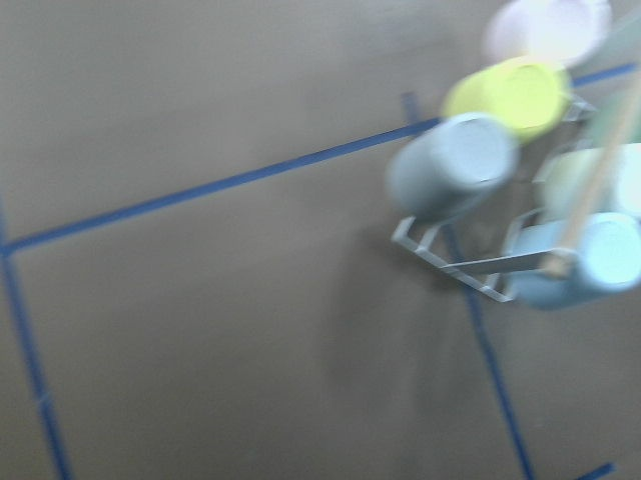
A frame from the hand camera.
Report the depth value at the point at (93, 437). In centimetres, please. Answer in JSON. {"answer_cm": 40.7}
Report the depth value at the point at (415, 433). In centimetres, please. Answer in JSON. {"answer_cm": 44.9}
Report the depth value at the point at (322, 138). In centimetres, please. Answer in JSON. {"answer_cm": 46.9}
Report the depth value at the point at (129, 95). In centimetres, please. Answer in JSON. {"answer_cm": 44.7}
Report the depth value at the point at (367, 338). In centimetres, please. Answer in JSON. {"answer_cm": 45.2}
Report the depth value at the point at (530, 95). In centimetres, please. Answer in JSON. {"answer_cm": 37.4}
